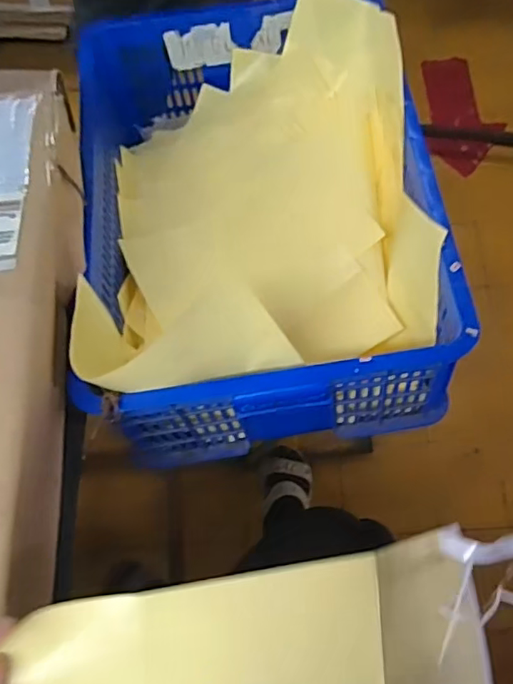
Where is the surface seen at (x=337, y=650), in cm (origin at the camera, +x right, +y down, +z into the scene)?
(5.4, 20.7, 35.6)

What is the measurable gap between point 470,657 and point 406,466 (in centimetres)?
72.9

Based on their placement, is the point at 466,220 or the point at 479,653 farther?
the point at 466,220

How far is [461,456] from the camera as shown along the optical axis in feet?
3.762

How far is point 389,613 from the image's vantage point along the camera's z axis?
1.272ft

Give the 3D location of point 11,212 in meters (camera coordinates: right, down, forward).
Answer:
(-0.233, -0.120, 0.610)

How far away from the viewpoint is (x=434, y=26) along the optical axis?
1.849m

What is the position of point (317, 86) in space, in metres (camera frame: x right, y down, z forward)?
(0.094, -0.359, 0.874)

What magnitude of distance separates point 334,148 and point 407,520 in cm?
75.6

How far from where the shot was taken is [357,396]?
0.647 m

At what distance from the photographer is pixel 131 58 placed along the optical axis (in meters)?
0.911

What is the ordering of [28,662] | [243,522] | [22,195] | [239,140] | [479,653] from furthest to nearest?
1. [243,522]
2. [239,140]
3. [22,195]
4. [479,653]
5. [28,662]

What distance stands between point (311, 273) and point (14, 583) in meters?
0.498

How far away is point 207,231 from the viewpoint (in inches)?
33.12

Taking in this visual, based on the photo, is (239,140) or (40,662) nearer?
(40,662)

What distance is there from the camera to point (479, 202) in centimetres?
151.0

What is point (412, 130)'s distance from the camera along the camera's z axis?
70.7 cm

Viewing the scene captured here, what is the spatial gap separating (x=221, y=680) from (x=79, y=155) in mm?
583

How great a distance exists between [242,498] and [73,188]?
0.667 meters

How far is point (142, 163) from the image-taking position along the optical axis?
89.7cm

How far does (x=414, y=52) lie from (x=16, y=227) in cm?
158.8

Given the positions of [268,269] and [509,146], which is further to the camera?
[509,146]

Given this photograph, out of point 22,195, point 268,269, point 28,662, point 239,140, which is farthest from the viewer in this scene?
point 239,140
